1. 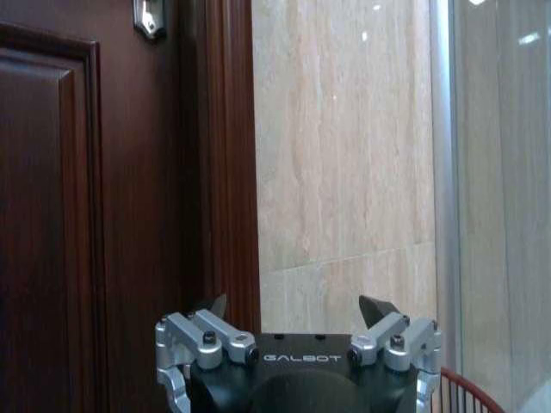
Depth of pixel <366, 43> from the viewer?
about 55 cm

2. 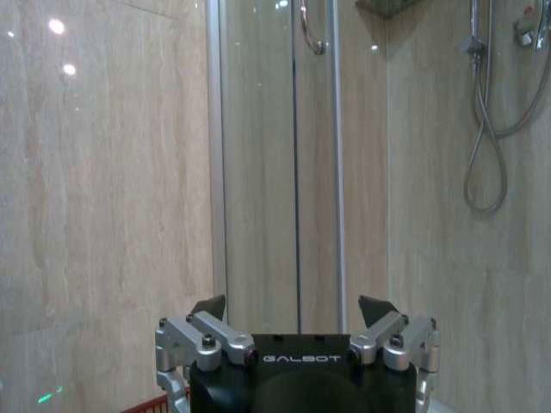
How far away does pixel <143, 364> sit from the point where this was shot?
about 76 cm

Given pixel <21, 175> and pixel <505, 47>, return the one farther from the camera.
pixel <505, 47>

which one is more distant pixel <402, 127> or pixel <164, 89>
pixel <402, 127>

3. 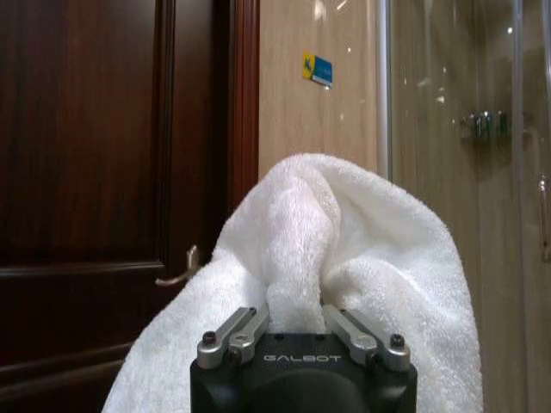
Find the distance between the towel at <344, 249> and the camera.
about 19 cm

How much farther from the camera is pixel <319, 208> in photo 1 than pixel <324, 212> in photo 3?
29 cm

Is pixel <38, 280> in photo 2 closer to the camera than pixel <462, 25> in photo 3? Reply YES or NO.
YES

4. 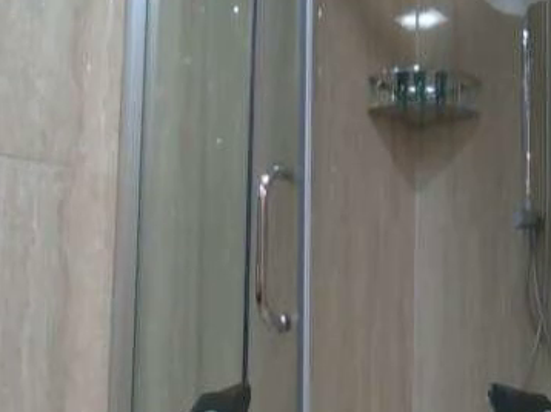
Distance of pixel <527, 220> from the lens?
about 108 cm

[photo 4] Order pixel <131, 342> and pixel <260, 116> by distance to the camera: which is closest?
pixel <260, 116>

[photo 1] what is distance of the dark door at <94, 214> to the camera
about 40 cm

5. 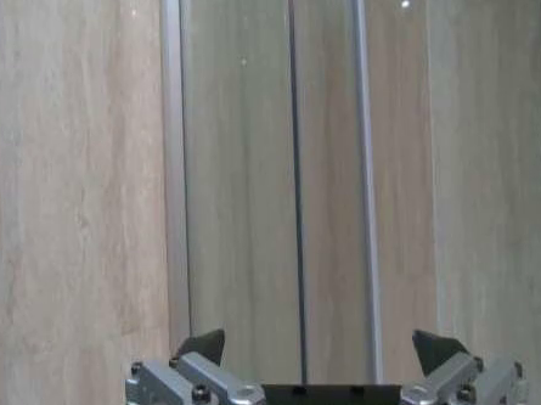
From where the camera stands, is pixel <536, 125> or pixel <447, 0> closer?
pixel <536, 125>

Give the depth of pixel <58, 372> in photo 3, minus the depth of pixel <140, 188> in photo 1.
16 cm

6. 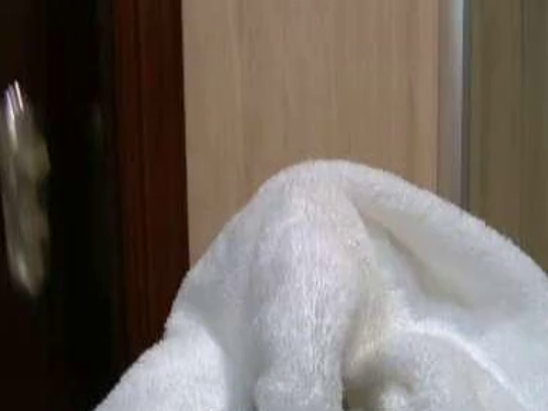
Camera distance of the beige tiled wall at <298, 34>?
about 59 cm

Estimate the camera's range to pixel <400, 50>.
about 72 cm

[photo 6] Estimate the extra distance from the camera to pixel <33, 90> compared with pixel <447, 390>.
about 32 cm

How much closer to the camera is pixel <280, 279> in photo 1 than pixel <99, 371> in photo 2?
26 cm

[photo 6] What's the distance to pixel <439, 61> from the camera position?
about 78 cm

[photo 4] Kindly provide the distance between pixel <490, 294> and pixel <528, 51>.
about 47 cm

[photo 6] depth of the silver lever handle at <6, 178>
about 47 cm

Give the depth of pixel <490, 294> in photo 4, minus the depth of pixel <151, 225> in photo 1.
77 cm

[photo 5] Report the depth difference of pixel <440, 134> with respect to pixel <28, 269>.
about 55 cm

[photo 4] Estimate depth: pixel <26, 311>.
about 86 cm

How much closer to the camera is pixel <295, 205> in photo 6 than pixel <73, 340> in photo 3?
41 cm

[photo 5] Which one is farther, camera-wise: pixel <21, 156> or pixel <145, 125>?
pixel <145, 125>

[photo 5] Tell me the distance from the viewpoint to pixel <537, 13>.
about 96 cm

